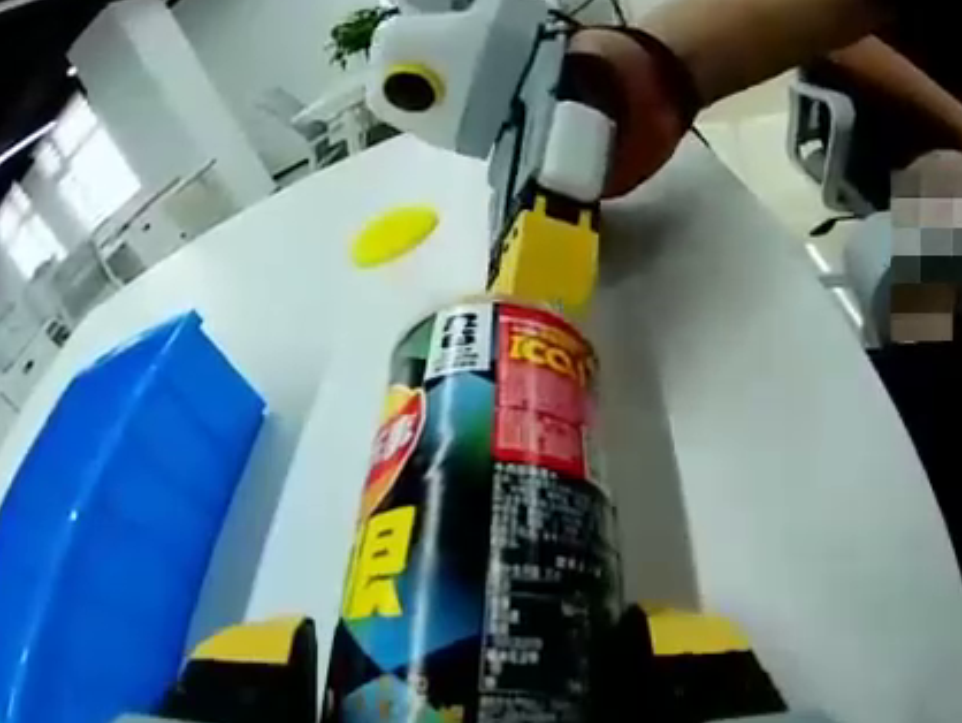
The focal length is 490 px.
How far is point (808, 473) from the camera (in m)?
0.125
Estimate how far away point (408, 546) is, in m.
0.087
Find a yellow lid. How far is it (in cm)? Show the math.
Position in the image: (399, 229)
Edges: (354, 258), (434, 209)
Span in the image = sqrt((434 - 354)^2 + (258 - 209)^2) = 94 px
Actual span ≈ 7.2 cm
Distance = focal length * actual span / span in the image = 490 * 7.2 / 94 = 37.5 cm
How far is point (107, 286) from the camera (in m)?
2.074
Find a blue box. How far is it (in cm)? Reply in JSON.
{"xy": [93, 562], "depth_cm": 13.6}
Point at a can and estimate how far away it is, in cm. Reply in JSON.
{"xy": [482, 574], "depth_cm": 8.1}
